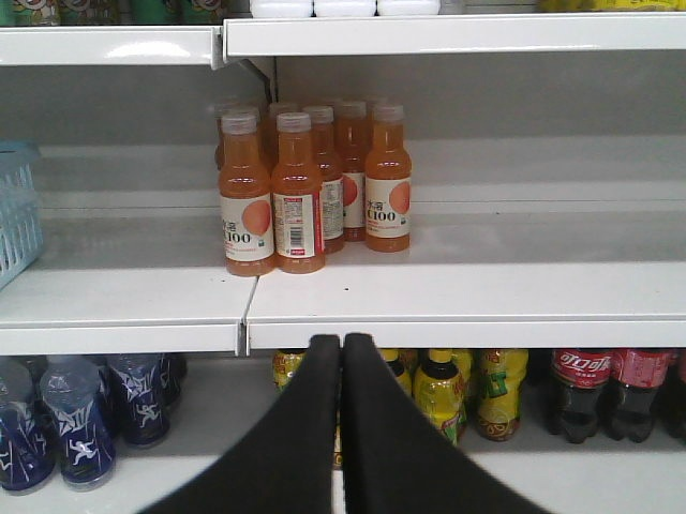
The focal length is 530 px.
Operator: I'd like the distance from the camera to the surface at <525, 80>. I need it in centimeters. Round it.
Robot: 82 centimeters.
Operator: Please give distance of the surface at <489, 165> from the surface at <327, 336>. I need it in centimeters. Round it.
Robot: 80 centimeters.
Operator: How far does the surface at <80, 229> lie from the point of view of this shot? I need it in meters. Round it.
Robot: 0.83 meters.
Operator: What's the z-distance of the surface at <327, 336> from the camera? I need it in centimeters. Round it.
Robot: 11 centimeters.
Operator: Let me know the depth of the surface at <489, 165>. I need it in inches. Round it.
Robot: 34 inches.
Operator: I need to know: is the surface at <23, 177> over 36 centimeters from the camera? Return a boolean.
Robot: True
